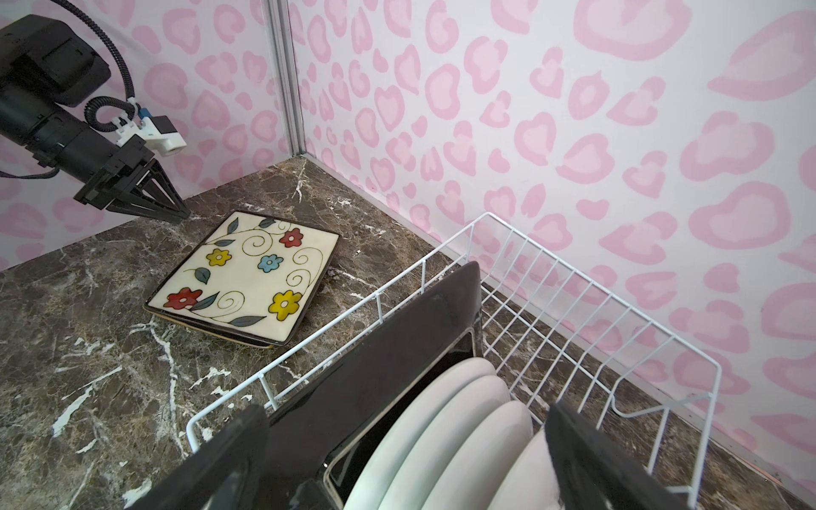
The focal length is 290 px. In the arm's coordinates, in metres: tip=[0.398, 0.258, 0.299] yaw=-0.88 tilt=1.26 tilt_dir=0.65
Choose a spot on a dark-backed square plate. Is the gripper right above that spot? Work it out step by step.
Dark-backed square plate: at (397, 354)
Going straight down, the gripper lands at: (386, 485)
Error right in the picture ≈ 0.001 m
Error up in the picture ≈ 0.061 m
Picture right, in the arm's axes = (cos(yaw), sin(yaw)) = (cos(-0.88), sin(-0.88)) = (0.637, -0.771)
Picture up, in the arm's axes = (-sin(yaw), cos(yaw)) = (0.771, 0.637)
Move = error right × picture right + error up × picture up = 0.001 × (0.637, -0.771) + 0.061 × (0.771, 0.637) = (0.048, 0.038) m
Goal = tip + move = (0.398, 0.258) + (0.048, 0.038) = (0.446, 0.296) m
Distance to move = √(0.048² + 0.038²) = 0.061 m
Lined up (within 0.02 m)? 0.061 ≥ 0.02, so no
